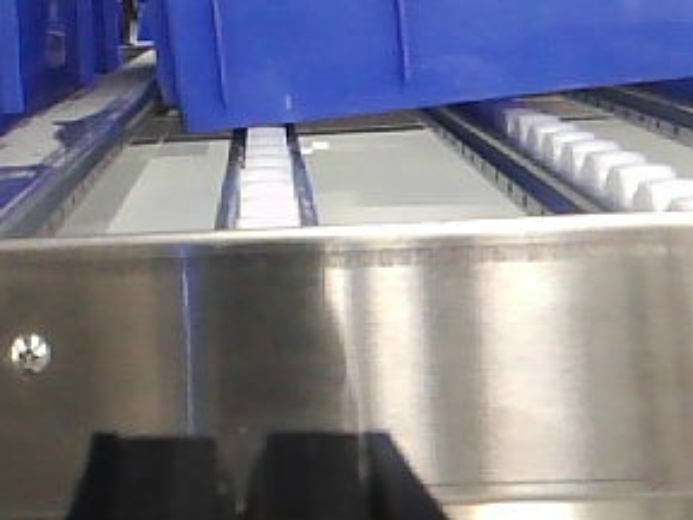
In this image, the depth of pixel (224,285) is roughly 0.269 m.
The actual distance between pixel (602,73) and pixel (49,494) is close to 0.465 m.
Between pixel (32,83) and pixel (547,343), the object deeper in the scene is pixel (32,83).
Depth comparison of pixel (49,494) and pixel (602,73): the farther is pixel (602,73).
